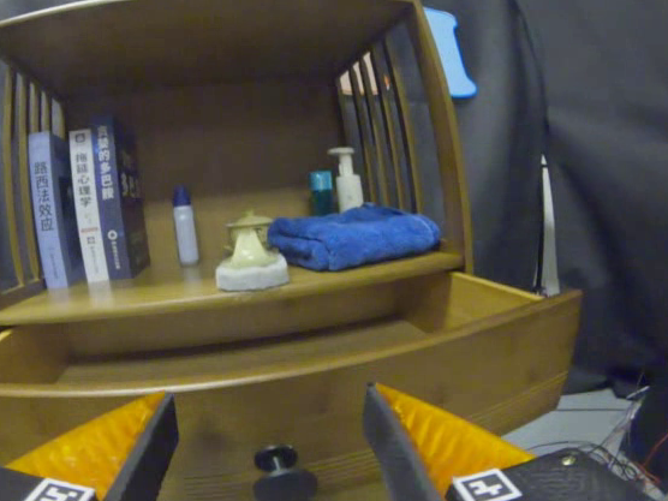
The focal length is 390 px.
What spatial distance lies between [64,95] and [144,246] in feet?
1.172

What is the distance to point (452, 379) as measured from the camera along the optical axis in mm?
224

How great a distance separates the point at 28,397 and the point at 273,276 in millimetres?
259

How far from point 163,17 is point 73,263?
1.338 feet

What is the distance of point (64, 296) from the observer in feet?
1.255

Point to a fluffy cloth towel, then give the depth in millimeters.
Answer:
(351,237), 425 millimeters

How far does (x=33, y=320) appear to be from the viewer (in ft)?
0.983

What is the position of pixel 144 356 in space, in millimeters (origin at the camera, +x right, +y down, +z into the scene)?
(-244, 163, 458)

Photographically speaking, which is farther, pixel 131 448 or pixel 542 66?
pixel 542 66

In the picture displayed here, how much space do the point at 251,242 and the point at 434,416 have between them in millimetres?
307

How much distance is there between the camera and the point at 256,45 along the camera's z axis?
0.518 metres

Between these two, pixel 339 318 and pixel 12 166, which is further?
pixel 339 318

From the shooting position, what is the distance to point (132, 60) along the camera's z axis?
476 mm

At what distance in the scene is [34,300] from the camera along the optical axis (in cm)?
35.6

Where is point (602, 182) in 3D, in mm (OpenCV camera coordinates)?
(825, -227, 968)

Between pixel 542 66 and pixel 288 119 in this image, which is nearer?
pixel 288 119

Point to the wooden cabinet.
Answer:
[213,111]

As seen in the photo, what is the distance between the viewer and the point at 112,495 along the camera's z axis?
2.58 inches

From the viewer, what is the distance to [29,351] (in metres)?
0.320
